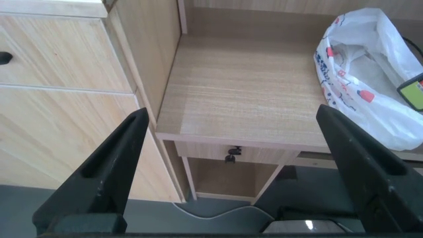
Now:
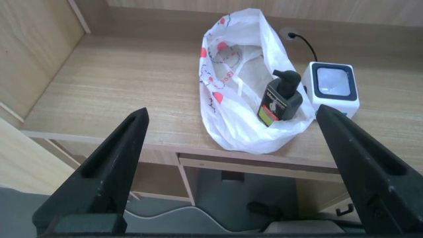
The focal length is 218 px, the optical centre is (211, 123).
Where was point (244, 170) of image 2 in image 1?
hidden
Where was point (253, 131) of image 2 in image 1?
out of view
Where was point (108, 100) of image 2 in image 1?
[233, 100]
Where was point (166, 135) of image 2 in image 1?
[305, 135]
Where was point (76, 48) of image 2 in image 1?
[178, 49]
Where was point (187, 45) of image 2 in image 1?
[287, 45]
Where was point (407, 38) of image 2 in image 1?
out of view
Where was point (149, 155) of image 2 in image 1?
[268, 154]
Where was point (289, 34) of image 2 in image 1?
hidden
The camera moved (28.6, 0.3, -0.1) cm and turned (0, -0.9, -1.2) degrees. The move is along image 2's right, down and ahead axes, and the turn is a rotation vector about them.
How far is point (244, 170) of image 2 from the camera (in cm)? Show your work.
In image 1: hidden, so can't triangulate
Estimated depth ≈ 53.7 cm
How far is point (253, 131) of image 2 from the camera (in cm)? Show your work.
In image 1: out of view, so can't triangulate
Estimated depth ≈ 34.9 cm
